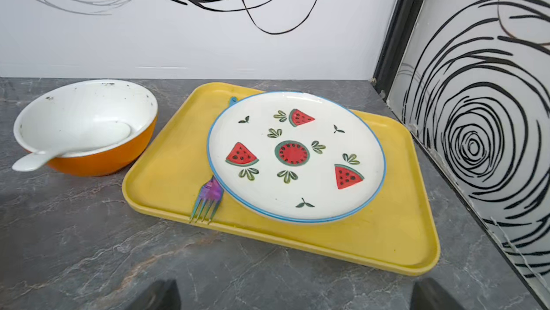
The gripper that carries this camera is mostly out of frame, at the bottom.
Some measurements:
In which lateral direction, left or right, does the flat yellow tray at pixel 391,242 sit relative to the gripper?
Right
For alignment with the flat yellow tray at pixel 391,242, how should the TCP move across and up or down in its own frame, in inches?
3.6 in to the right, then 5.2 in down
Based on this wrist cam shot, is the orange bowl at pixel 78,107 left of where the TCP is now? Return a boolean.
True
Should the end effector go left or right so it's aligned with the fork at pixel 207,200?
Left
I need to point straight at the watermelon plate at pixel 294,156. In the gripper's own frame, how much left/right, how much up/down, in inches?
0.1 in to the left, then 3.8 in down
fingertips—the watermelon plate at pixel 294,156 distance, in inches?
9.9 in
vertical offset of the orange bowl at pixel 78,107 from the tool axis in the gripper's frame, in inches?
1.4 in down
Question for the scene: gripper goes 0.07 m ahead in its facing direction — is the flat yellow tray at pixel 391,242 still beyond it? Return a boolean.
True
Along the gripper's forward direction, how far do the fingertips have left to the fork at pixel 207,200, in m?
0.164 m
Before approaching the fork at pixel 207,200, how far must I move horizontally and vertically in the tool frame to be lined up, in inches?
3.4 in to the left, then 4.0 in down
